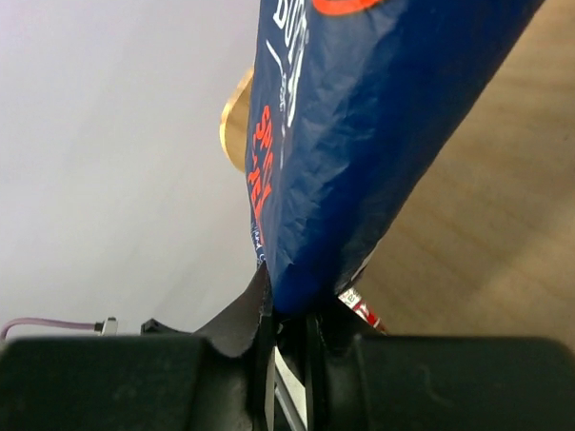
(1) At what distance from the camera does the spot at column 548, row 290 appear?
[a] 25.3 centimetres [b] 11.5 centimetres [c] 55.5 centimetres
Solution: b
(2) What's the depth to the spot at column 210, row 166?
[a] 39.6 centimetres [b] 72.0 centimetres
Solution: b
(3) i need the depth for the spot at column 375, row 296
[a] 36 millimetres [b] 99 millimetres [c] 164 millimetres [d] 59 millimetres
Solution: c
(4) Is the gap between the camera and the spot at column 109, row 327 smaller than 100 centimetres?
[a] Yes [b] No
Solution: a
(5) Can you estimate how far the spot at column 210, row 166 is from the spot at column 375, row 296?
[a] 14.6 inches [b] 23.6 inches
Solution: b
